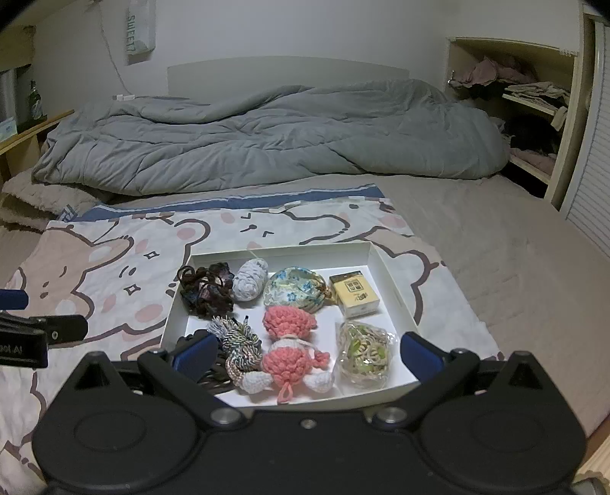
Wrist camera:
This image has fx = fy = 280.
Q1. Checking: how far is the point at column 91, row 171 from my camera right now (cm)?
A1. 63.0 centimetres

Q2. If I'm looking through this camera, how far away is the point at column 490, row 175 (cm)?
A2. 92.8 centimetres

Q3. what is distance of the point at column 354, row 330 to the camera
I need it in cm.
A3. 35.0 centimetres

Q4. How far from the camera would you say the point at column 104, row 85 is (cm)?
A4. 88.7 centimetres

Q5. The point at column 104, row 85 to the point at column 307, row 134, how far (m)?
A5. 1.096 metres

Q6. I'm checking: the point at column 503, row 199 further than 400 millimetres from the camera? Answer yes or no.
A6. yes

